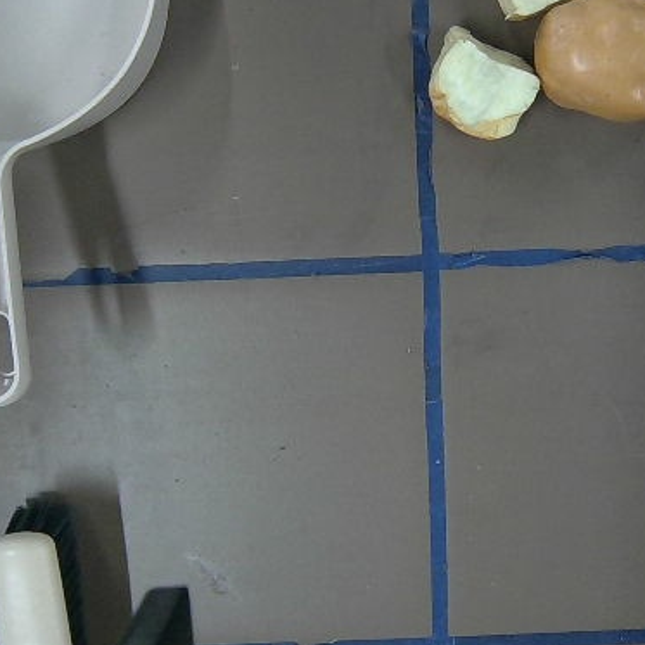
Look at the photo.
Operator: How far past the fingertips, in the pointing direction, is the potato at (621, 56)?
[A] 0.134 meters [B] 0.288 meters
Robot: B
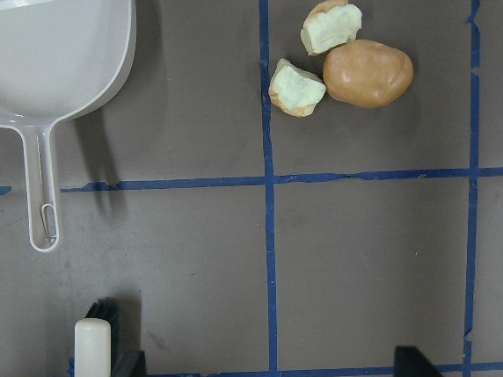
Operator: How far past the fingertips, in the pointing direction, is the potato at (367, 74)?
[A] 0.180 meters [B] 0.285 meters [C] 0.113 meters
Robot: B
